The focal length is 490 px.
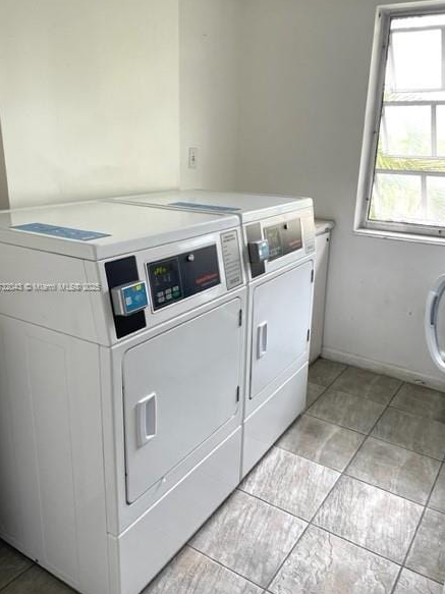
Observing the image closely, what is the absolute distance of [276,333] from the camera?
7.09ft

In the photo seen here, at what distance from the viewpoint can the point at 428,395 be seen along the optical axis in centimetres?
295

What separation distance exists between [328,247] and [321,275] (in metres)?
0.19

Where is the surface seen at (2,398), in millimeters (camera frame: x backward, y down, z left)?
(-1557, 323, 699)

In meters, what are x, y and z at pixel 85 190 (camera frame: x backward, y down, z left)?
(-2.01, -0.44, 0.57)

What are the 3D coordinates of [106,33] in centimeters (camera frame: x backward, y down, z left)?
(-196, -107, 47)

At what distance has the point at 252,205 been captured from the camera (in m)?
2.03

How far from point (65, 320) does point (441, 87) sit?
2.53m

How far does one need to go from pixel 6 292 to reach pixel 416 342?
247cm

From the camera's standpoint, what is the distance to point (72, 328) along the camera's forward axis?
129 centimetres

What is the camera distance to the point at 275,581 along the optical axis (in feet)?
5.56

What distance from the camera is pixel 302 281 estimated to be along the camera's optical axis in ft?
7.66

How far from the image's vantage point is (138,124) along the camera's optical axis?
221 cm

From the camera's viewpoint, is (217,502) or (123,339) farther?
(217,502)

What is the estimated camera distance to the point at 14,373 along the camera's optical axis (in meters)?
1.49

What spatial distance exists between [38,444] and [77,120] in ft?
3.98

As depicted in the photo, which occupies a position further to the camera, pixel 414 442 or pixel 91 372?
pixel 414 442

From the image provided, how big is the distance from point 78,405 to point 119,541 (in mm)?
429

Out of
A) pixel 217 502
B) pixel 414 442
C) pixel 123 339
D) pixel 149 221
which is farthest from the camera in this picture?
pixel 414 442

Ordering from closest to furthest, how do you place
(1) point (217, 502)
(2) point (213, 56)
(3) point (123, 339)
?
(3) point (123, 339)
(1) point (217, 502)
(2) point (213, 56)

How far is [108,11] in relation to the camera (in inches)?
76.8

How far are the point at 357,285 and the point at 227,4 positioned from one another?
194cm

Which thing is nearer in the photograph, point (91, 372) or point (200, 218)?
point (91, 372)
